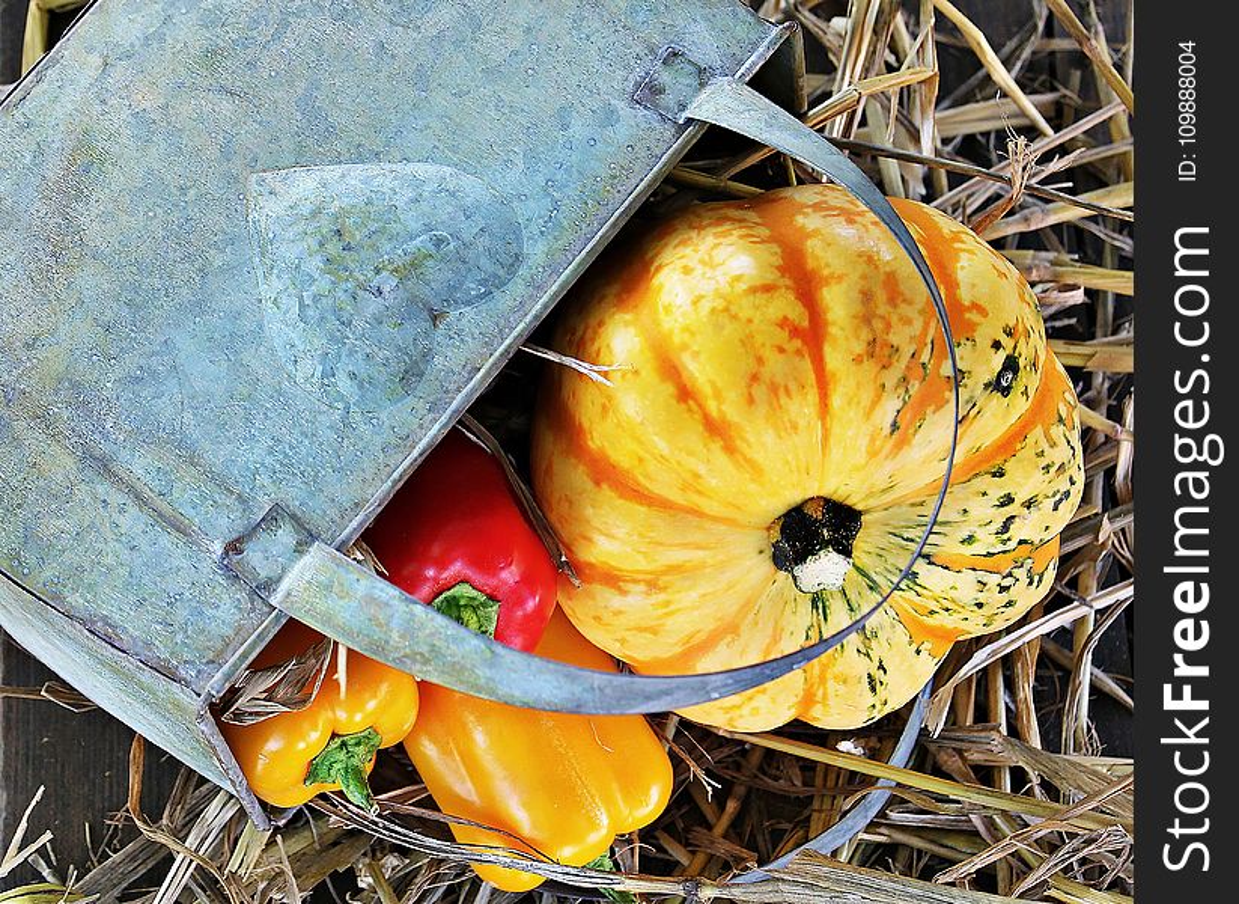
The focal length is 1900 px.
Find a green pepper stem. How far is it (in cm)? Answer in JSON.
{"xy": [347, 766], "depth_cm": 53.1}
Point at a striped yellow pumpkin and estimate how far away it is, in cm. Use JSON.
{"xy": [803, 452], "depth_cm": 49.0}
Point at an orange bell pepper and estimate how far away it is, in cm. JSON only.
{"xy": [541, 769], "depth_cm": 56.8}
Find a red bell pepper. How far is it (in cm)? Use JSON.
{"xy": [467, 544], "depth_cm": 52.3}
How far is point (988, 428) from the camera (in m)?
0.51
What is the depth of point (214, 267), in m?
0.47
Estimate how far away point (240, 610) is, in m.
0.46
